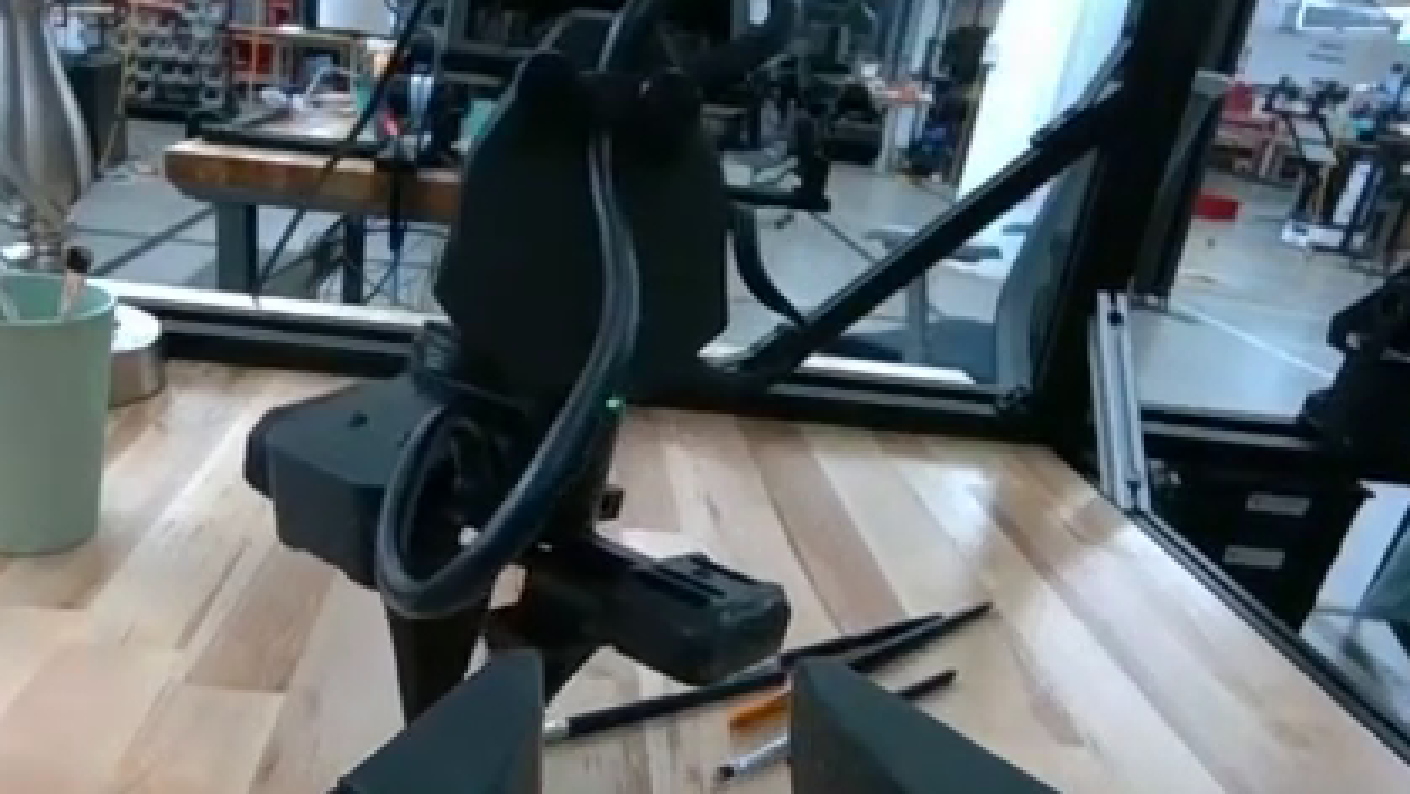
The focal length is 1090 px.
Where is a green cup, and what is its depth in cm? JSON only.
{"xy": [15, 371], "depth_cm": 43.4}
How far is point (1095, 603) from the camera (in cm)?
55.5
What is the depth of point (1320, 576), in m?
0.823
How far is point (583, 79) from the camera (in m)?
0.224
